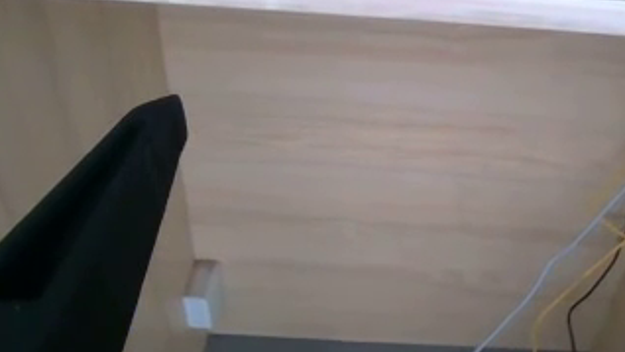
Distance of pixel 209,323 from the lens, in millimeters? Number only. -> 1091
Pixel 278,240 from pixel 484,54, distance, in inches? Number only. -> 17.5
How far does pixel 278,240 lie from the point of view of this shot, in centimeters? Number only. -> 102.8
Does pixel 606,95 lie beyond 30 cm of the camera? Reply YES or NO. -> YES.
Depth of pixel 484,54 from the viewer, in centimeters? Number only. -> 77.3
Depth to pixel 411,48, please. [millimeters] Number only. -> 779
